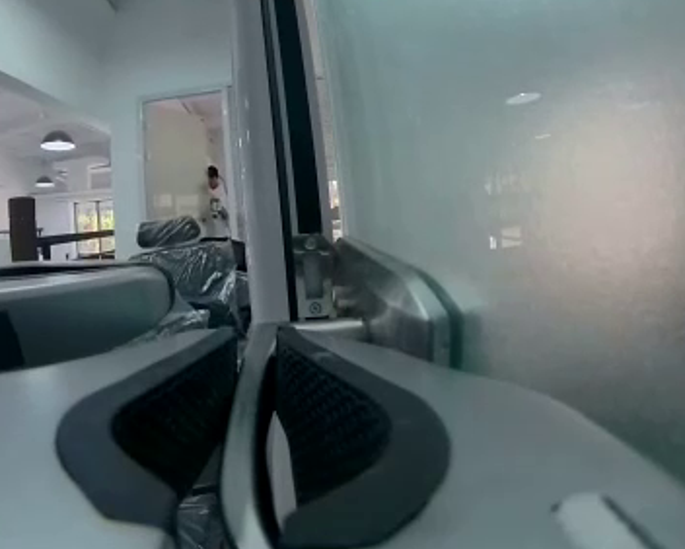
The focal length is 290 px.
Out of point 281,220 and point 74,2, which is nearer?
point 281,220

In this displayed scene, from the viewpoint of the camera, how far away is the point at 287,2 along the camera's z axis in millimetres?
203

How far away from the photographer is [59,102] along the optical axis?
1.50 meters

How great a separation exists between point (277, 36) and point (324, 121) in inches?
3.78

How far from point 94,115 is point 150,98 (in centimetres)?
68.7

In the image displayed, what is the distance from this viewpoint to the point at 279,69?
0.22 m

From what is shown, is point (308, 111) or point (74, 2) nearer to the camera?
point (308, 111)

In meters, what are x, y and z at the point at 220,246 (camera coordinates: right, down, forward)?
(-0.686, -0.141, 1.579)

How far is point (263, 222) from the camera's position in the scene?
238mm

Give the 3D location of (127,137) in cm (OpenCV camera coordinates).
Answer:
(-208.2, -126.4, 213.1)

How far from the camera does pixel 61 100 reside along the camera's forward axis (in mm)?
1498

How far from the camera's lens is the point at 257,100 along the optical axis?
0.21 metres

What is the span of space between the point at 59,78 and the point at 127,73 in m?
0.73

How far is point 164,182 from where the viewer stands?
2.45 metres

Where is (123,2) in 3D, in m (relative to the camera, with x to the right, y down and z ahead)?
(-2.240, -2.824, 1.648)

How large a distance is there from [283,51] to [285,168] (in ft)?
0.37

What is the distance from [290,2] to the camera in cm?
20.5

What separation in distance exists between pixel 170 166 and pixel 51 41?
5.504 feet

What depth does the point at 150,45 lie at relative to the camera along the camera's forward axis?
6.202 feet

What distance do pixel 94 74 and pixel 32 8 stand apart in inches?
38.33

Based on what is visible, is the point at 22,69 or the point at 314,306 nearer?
the point at 314,306
